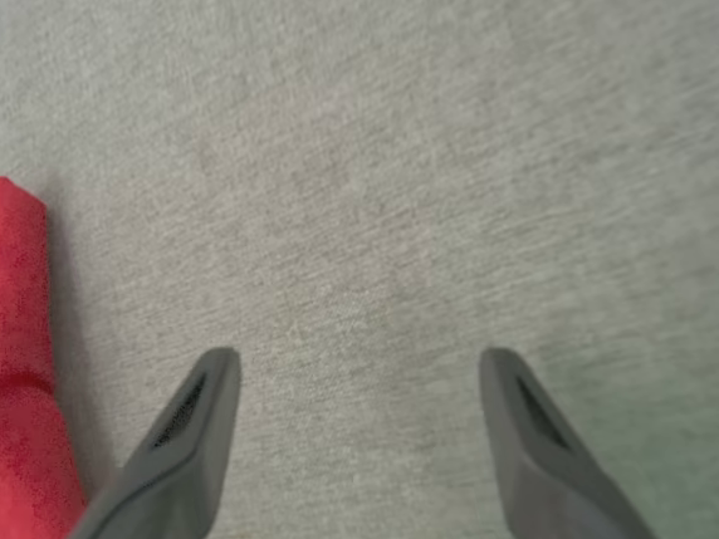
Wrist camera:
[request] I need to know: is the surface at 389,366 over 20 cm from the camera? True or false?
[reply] False
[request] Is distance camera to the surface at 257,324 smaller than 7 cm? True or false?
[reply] False
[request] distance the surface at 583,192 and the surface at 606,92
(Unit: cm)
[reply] They're about 1.9 cm apart.
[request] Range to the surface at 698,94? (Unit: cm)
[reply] 11.4 cm, roughly.
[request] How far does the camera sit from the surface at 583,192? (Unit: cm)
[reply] I'd estimate 12.1 cm.
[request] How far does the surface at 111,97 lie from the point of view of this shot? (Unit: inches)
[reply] Close to 7.5 in.
